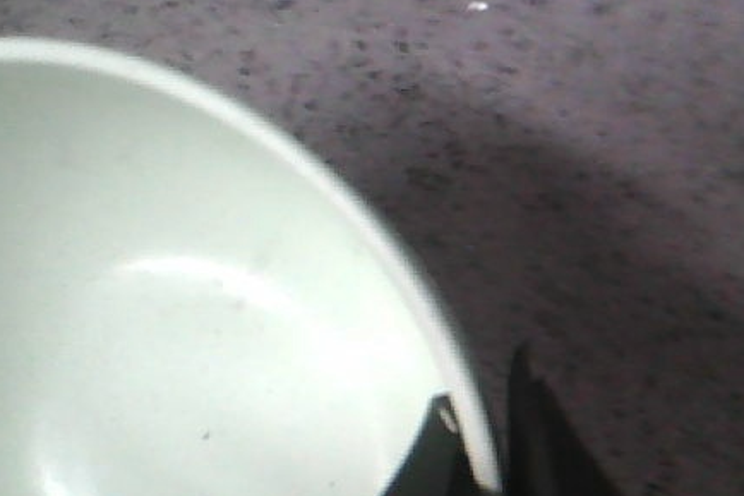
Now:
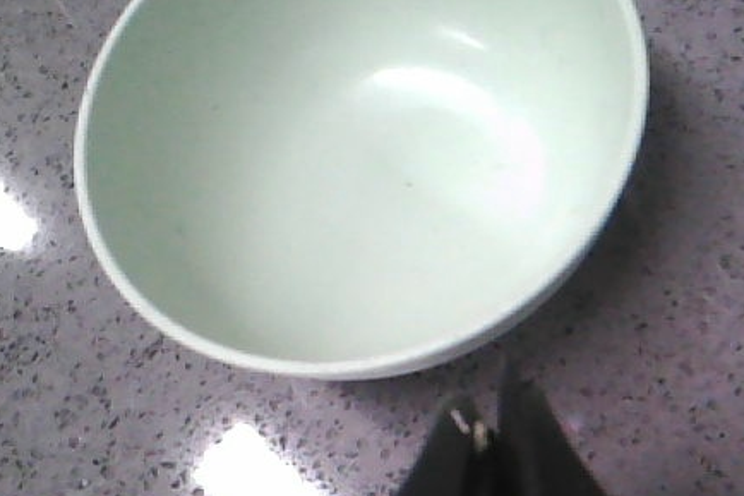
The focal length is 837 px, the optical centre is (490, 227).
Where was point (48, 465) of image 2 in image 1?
out of view
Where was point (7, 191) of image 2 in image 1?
out of view
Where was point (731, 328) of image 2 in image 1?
hidden
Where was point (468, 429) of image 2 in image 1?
on the gripper
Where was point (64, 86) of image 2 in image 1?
out of view
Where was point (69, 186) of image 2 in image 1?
out of view
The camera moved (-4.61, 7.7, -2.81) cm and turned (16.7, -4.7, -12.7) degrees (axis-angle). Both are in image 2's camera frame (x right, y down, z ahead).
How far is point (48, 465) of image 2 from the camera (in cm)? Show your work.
Same point in image 1: out of view, so can't triangulate
Depth ≈ 22.3 cm
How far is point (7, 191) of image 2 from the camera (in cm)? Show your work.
Same point in image 1: out of view, so can't triangulate
Depth ≈ 26.5 cm
